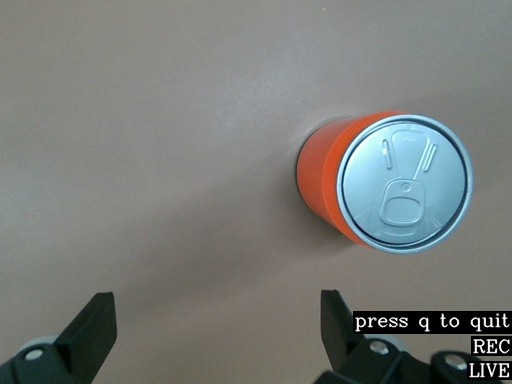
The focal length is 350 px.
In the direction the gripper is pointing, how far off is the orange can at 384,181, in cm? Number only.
25.0
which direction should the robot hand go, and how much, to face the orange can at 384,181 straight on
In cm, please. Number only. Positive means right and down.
(+18.2, -1.6)
